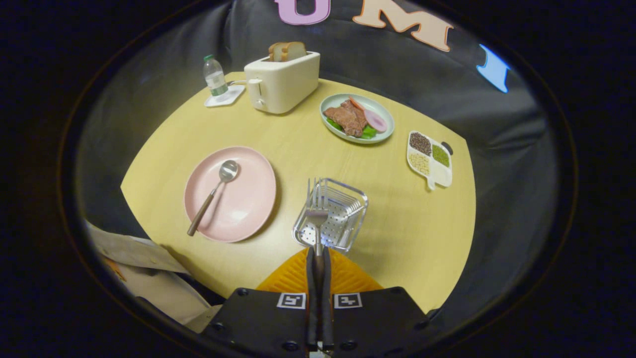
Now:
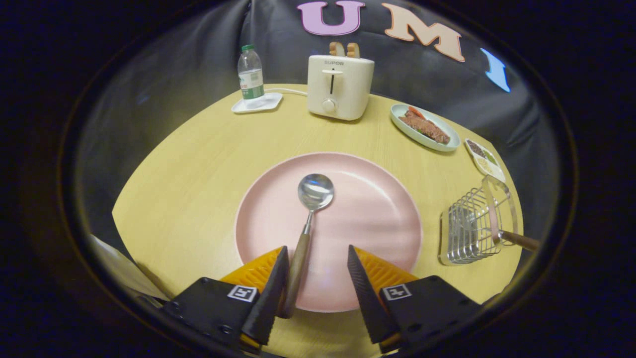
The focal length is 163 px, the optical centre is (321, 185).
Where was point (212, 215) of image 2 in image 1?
[181, 184]
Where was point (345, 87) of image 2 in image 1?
[268, 91]
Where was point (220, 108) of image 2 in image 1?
[200, 99]
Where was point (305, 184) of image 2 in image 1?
[222, 167]
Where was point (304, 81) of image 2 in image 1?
hidden
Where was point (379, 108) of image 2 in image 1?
[322, 97]
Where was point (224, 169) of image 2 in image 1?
[191, 155]
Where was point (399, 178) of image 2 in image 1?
[291, 165]
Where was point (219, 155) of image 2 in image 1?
[190, 144]
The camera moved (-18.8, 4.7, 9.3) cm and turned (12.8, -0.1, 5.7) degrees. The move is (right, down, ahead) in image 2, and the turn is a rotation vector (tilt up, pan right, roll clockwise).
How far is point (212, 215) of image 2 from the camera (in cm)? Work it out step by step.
Same point in image 1: (181, 184)
Lens distortion: too large to triangulate
Depth by eye ≈ 18.8 cm
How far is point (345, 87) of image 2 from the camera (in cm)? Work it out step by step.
Same point in image 1: (268, 91)
Lens distortion: too large to triangulate
Depth by eye ≈ 25.4 cm
